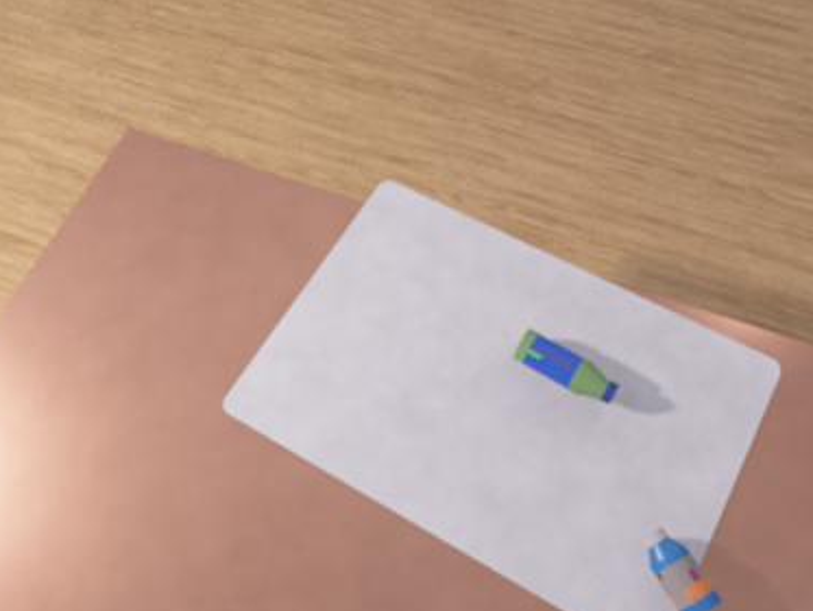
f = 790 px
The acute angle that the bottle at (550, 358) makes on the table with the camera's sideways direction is 34°.
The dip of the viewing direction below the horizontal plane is 63°.
